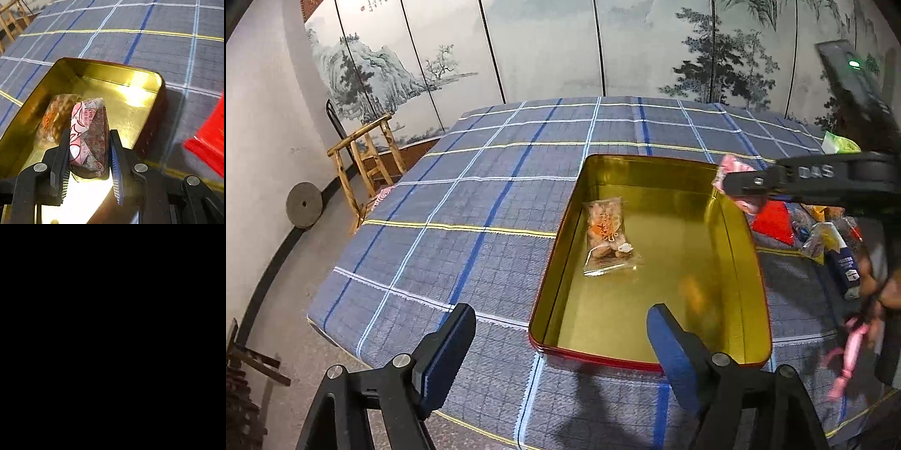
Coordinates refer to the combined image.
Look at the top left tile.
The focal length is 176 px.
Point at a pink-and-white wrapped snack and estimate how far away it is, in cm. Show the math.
Position in the image: (89, 132)
Edge pixels: (69, 138), (107, 138)
Size in the image = 107 - 69 = 38 px
Physical size ≈ 2.3 cm
Distance = focal length * physical size / size in the image = 176 * 2.3 / 38 = 10.7 cm
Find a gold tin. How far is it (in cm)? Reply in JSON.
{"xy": [20, 126], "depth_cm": 25.2}
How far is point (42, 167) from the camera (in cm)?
7.6
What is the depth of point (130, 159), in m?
0.084
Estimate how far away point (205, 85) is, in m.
0.195
